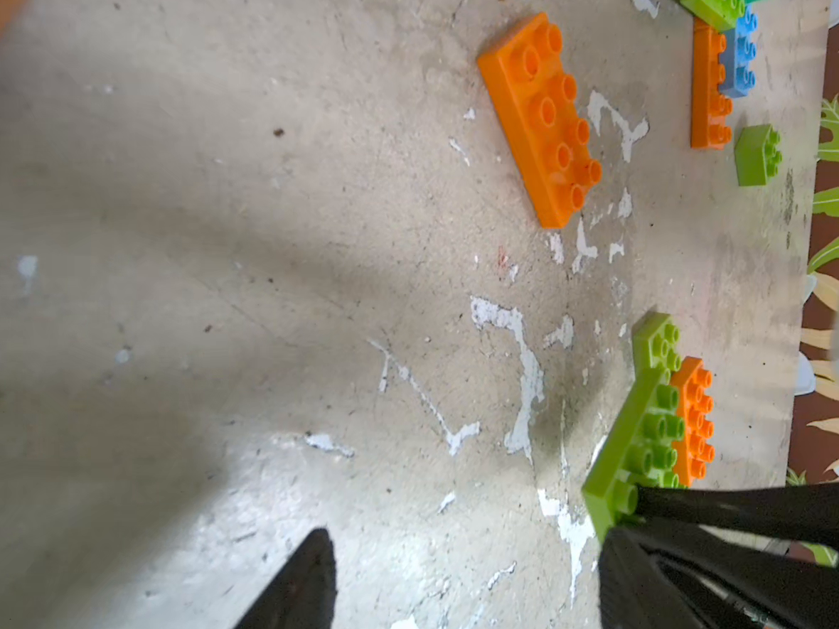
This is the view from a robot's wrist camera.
From the tips of the fingers, how far forward along the approach axis is the small orange studded brick located at (693,378)? (Unit: inches) Round it. -> 6 inches
In this picture, the small orange studded brick located at (693,378) is left of the gripper or right? -> Right
